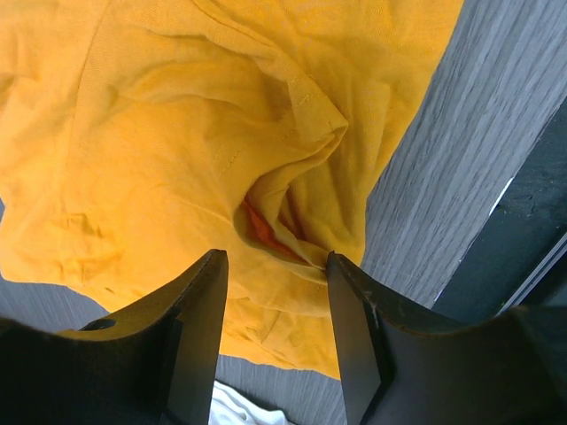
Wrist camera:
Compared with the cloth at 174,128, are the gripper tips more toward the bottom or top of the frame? bottom
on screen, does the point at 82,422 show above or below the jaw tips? below
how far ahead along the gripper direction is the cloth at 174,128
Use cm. 4.3
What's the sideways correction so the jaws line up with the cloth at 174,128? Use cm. left by 4.4
